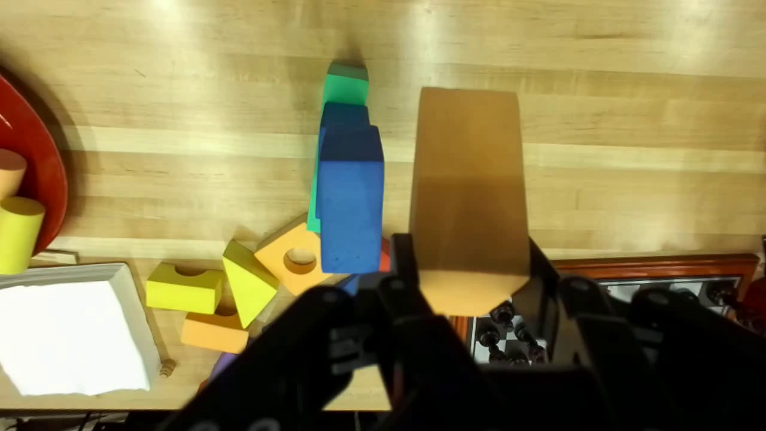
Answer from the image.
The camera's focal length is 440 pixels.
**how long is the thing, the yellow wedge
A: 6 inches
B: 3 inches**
B

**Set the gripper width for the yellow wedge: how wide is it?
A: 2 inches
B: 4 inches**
A

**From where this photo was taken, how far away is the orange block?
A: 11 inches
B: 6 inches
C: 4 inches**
B

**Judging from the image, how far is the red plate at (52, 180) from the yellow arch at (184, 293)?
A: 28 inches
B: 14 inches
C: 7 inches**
C

